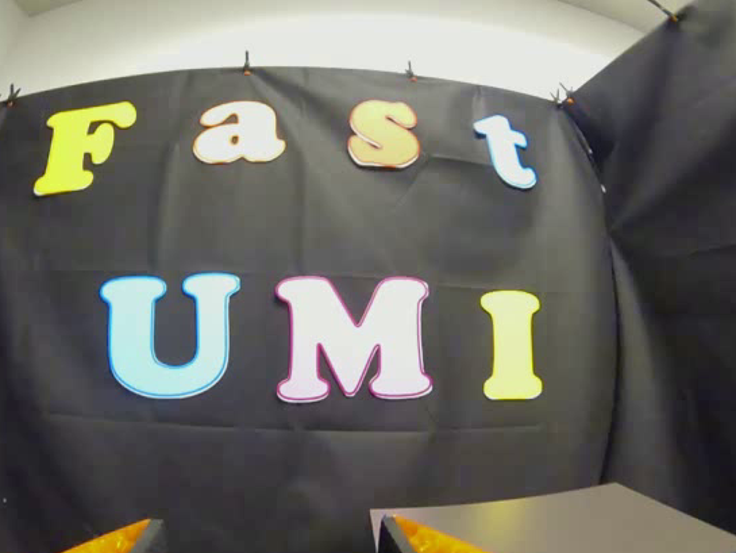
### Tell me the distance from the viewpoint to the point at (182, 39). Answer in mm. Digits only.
1254

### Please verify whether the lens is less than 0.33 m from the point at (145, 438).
no

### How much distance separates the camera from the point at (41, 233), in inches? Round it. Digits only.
36

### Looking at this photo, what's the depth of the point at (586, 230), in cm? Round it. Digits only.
117

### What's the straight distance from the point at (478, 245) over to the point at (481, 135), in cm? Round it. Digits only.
43

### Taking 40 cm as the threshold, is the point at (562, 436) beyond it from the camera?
yes

